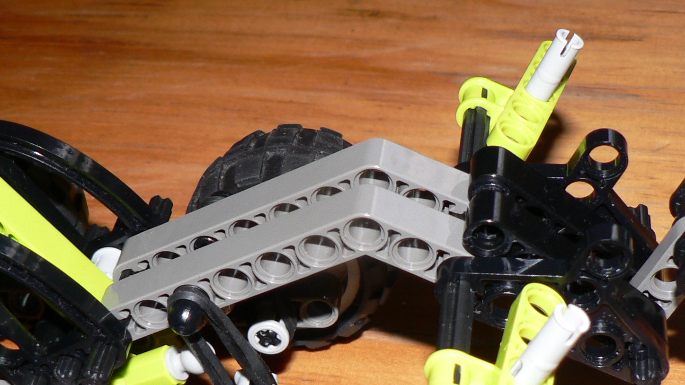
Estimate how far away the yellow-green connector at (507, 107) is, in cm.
22.1
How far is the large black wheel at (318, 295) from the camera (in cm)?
25.3
